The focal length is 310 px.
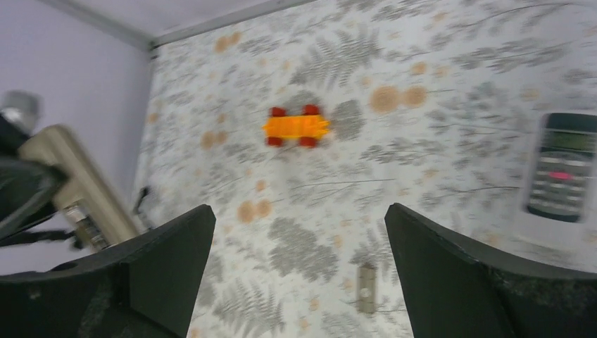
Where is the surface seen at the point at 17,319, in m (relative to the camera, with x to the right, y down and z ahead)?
(-0.048, 0.025, 0.051)

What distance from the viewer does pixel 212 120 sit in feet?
2.00

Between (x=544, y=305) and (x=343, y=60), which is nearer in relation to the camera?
(x=544, y=305)

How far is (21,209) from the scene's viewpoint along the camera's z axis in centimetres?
21.4

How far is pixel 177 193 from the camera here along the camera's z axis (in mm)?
640

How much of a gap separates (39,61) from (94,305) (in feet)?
2.71

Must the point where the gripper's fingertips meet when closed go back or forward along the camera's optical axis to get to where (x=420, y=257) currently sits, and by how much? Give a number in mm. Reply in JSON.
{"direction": "back", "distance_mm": 43}

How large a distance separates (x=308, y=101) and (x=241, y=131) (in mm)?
146

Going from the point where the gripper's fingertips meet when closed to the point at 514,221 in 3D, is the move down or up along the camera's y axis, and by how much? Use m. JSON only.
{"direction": "down", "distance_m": 0.033}

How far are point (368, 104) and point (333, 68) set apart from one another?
8.8cm

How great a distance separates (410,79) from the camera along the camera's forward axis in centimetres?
39.7

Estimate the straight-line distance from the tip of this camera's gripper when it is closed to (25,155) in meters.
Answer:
0.21

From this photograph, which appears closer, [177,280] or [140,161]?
[177,280]

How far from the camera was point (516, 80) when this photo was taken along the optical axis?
33.1 centimetres

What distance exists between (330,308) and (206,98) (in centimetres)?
46.4

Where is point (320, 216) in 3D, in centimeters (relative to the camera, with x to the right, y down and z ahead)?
(2.8, 6.4, 44.3)

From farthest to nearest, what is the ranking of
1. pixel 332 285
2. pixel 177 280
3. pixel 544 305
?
pixel 332 285
pixel 177 280
pixel 544 305

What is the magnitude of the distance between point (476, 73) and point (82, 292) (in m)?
0.41

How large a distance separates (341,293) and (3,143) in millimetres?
387

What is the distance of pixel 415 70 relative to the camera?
395 millimetres

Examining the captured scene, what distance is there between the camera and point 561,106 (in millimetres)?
306

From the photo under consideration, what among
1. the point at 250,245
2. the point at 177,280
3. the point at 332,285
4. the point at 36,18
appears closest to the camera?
the point at 177,280

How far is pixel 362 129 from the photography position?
425 mm

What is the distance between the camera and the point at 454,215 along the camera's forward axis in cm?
34.7

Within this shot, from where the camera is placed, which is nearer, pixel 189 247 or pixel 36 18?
pixel 189 247

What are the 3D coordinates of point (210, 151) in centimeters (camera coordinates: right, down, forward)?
(-17.9, -4.1, 59.9)

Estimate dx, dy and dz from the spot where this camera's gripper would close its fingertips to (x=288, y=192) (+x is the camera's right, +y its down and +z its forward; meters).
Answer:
(-0.020, 0.013, 0.332)
